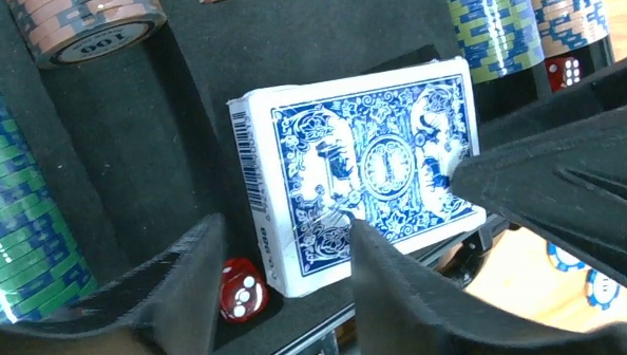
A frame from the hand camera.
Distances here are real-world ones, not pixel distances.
- I'd like to know the distance between the spot at column 612, row 29 and the spot at column 174, row 323.
- My estimate is 15.1 in.
- I'd like to know the distance between the spot at column 430, row 187 and the spot at column 620, row 180.
- My estimate is 2.2 in.
- I'd like to know the distance between the spot at column 584, row 136 and the spot at column 531, row 237.
- My estimate is 7.4 in.
- Depth ordering question: the spot at column 531, row 237 in front of the spot at column 430, row 187 relative to the camera? Answer yes or no.
- no
- Find the distance between the spot at column 612, row 29 and the camera.
- Somewhere near 13.5 in.
- distance camera the spot at column 584, row 136
- Roughly 5.4 in.
